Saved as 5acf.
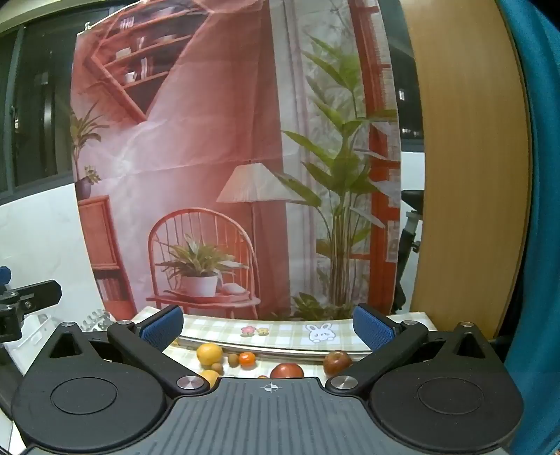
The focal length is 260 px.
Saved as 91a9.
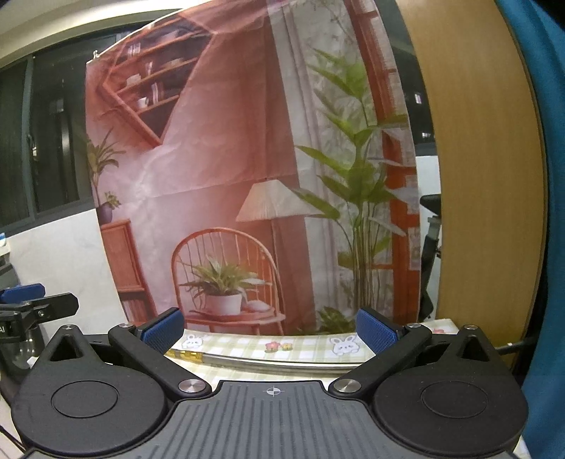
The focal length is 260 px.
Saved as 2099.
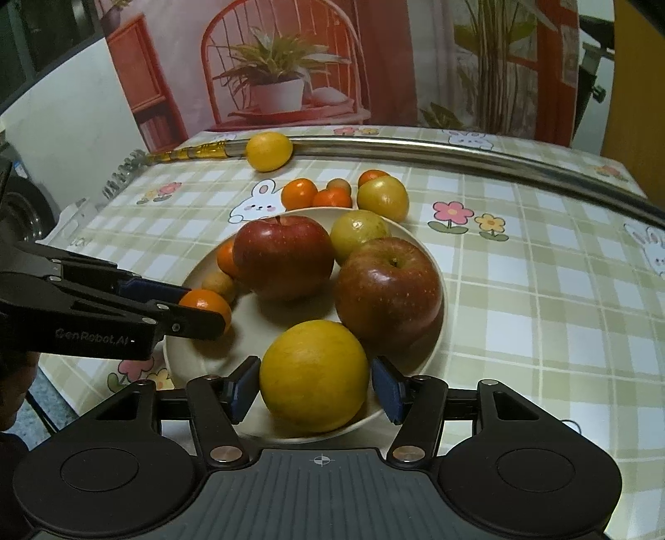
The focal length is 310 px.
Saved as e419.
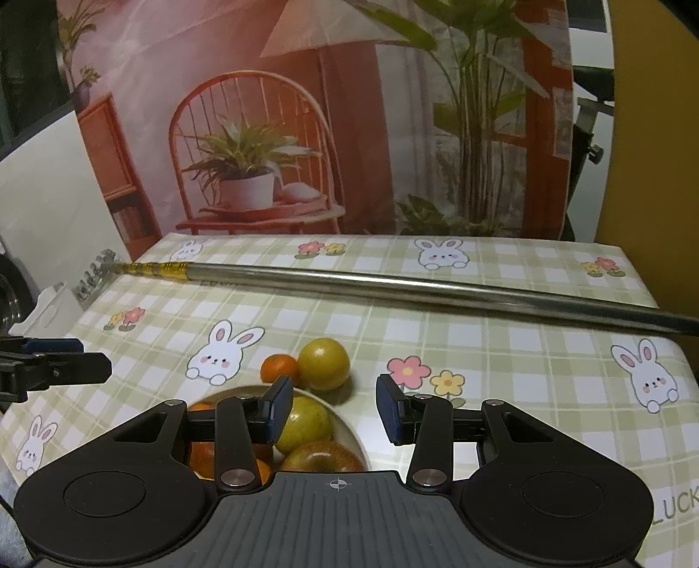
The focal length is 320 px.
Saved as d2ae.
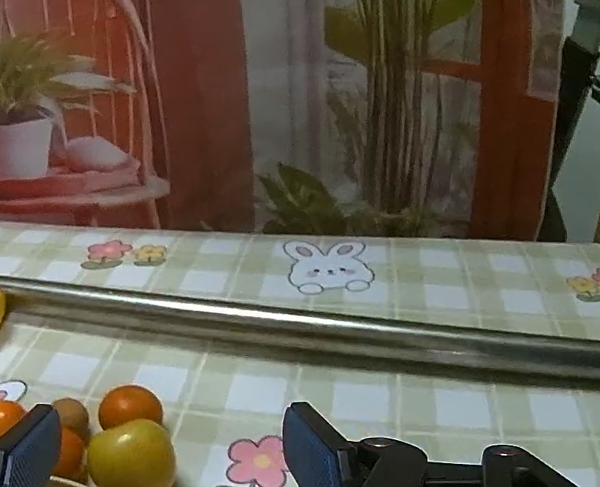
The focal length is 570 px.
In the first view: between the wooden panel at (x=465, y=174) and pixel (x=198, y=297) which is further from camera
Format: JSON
{"answer": "pixel (x=198, y=297)"}
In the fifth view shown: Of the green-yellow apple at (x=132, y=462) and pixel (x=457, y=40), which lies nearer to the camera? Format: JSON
{"answer": "green-yellow apple at (x=132, y=462)"}
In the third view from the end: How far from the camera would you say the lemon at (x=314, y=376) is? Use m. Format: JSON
{"answer_m": 0.120}
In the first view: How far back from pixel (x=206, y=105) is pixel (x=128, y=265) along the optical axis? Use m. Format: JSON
{"answer_m": 0.209}
